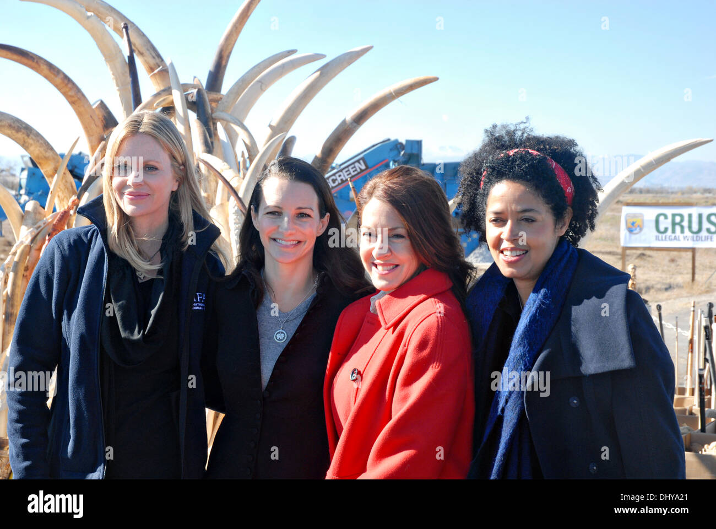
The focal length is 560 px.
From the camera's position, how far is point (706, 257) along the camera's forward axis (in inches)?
668

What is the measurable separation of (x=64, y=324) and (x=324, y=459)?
0.92m

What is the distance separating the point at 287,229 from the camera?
6.04ft

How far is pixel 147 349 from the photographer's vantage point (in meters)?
1.71

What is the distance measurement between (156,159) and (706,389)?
4.42m

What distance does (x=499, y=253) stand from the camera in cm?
168

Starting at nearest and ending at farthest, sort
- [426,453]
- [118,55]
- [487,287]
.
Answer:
[426,453]
[487,287]
[118,55]

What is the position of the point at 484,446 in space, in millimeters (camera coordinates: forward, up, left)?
(1566, -509, -354)

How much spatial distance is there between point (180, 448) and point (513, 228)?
1.23 m

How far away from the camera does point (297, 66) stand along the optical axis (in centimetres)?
425

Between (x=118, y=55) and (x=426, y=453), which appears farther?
(x=118, y=55)

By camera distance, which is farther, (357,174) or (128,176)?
(357,174)

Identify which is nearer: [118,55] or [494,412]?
[494,412]

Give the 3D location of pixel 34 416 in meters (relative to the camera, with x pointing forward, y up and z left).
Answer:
(1.70, -0.46, 0.98)

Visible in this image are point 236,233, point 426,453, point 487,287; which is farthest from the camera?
point 236,233

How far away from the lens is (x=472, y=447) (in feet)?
5.31

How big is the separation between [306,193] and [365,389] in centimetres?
70

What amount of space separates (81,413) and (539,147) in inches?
63.7

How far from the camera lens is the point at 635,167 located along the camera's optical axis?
312cm

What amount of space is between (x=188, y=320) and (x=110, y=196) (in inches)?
19.1

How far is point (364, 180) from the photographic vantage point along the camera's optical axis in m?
8.91

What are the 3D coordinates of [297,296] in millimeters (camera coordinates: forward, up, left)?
(1944, -112, 210)

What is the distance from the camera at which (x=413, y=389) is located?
4.95 ft
